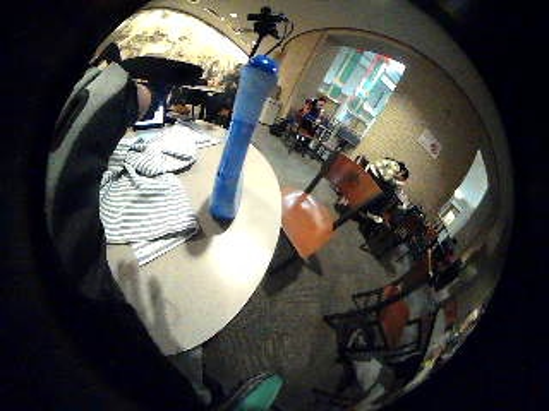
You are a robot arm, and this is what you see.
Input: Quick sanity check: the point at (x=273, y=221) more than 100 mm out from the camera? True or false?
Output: True
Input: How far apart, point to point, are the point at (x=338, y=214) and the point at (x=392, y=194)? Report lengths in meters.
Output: 0.751 m
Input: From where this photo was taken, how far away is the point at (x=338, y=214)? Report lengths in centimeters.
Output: 170.1 cm
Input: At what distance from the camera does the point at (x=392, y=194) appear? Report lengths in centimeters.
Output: 118.0 cm
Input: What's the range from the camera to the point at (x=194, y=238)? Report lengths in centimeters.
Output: 16.7 cm
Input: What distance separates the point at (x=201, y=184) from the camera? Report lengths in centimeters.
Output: 24.1 cm
